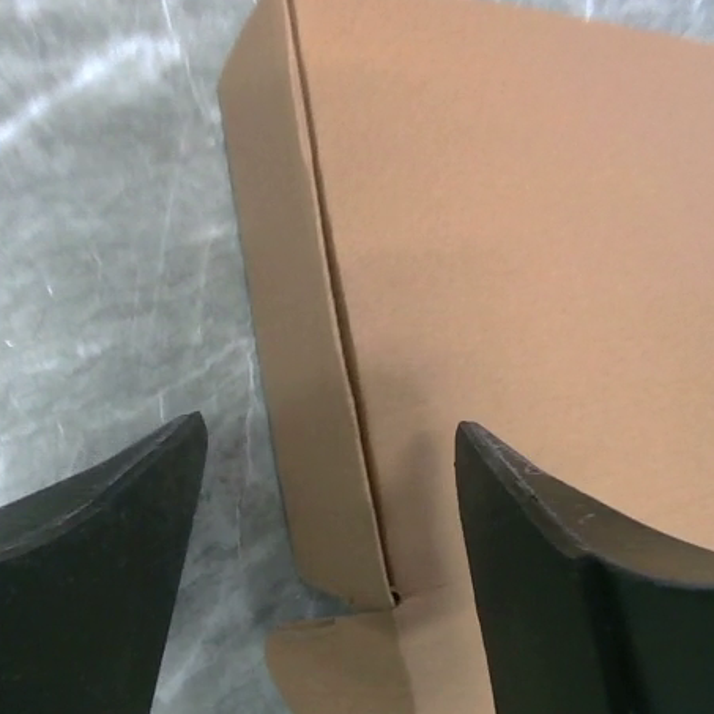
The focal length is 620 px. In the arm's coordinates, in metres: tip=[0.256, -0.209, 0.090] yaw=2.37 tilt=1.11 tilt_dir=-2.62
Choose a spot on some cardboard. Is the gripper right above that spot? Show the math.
Cardboard: at (531, 224)
Spot straight below the gripper: (229, 438)
Offset right in the image ~ 0.077 m
Offset up in the image ~ 0.070 m
Image right, in the arm's axes = (cos(yaw), sin(yaw)) = (cos(2.37), sin(2.37)) = (-0.717, 0.697)
Image up, in the arm's axes = (-sin(yaw), cos(yaw)) = (-0.697, -0.717)
Move = offset right * image right + offset up * image up = 0.077 * (-0.717, 0.697) + 0.070 * (-0.697, -0.717) = (-0.104, 0.003) m
New position = tip + move = (0.256, -0.209) + (-0.104, 0.003) = (0.152, -0.206) m
Length of the move = sqrt((-0.104)**2 + 0.003**2) = 0.104 m
Lined up (within 0.02 m)? 0.104 >= 0.02, so no
